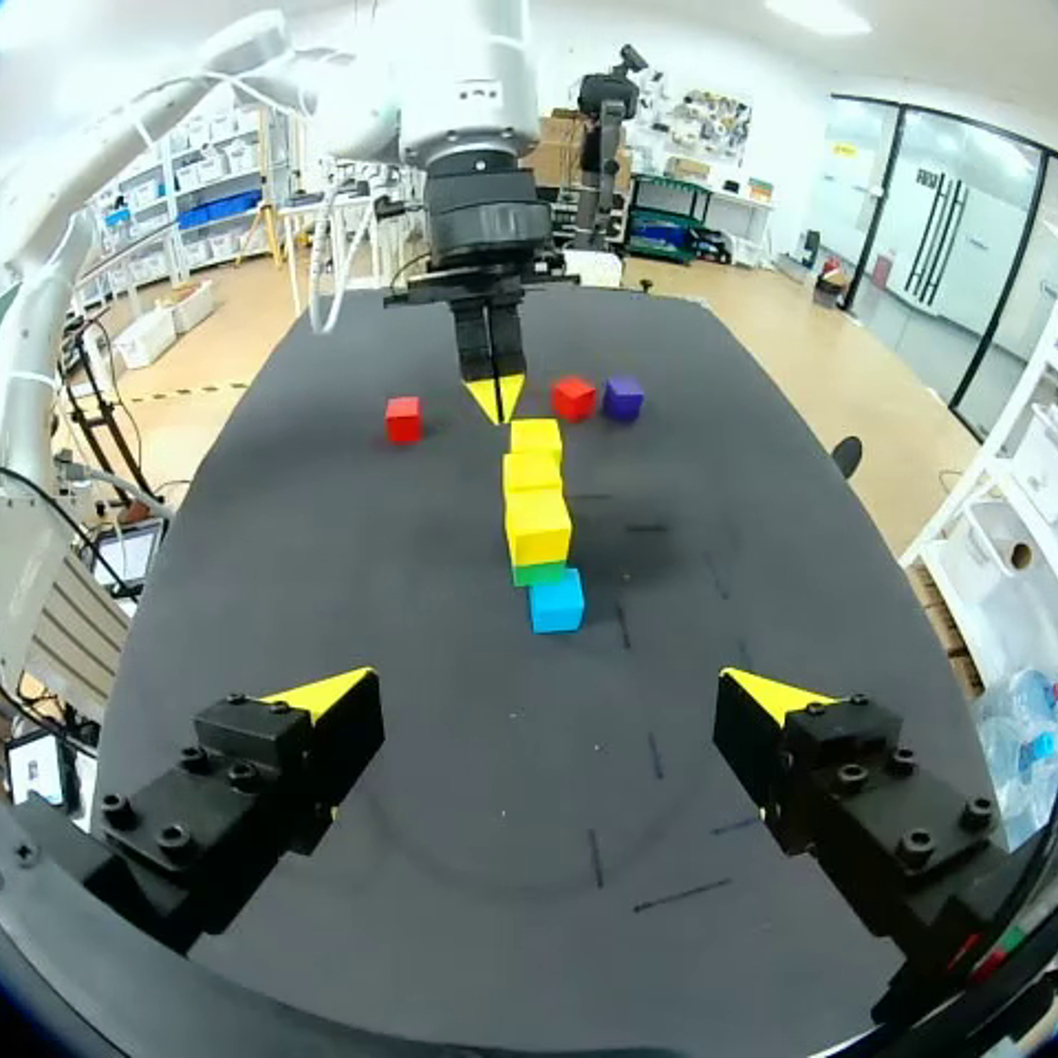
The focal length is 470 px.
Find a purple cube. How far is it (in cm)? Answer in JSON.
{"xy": [622, 391], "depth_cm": 45.2}
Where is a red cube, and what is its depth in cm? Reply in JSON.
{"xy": [574, 395], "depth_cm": 44.0}
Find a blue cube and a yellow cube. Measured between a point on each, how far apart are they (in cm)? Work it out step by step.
Blue cube: pixel (558, 605), depth: about 28.0 cm
Yellow cube: pixel (538, 519), depth: about 24.5 cm
Difference across the image: about 5.4 cm
Depth difference = 28.0 - 24.5 = 3.5 cm
Total distance = sqrt(difference across the image^2 + depth difference^2) = sqrt(5.4^2 + 3.5^2) = 6.4 cm
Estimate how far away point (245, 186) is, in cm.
262.7
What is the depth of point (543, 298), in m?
0.680
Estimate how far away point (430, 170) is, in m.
0.226
